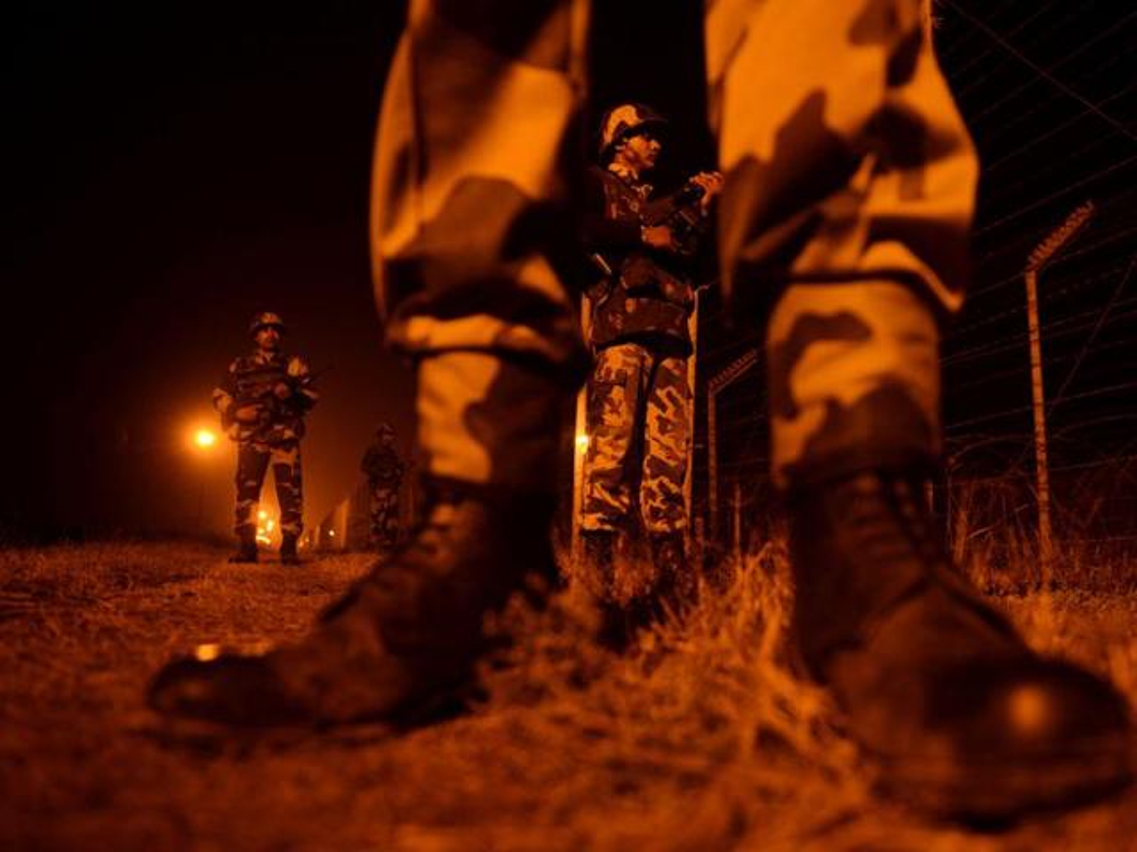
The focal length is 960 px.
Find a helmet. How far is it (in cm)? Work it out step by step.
Position in the image: (626, 126)
Edge pixels: (601, 141), (654, 110)
Size in the image = √((654 − 601)² + (141 − 110)²) = 61 px
Actual size ≈ 24.4 cm
Distance = focal length × actual size / size in the image = 960 × 24.4 / 61 = 384.0 cm
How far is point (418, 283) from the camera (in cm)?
156.5
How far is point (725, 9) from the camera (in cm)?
158.8
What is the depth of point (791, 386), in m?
1.476
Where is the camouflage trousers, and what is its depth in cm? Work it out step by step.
Position in the image: (636, 439)
Edge pixels: (624, 526), (640, 345)
Size in the image = √((640 − 624)² + (526 − 345)²) = 182 px
Actual size ≈ 65.9 cm
Distance = focal length × actual size / size in the image = 960 × 65.9 / 182 = 347.6 cm
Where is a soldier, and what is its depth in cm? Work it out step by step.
Position in the image: (638, 352)
Edge pixels: (642, 107), (649, 597)
Size in the image = √((649 − 642)² + (597 − 107)²) = 490 px
Actual size ≈ 180.0 cm
Distance = focal length × actual size / size in the image = 960 × 180.0 / 490 = 352.7 cm
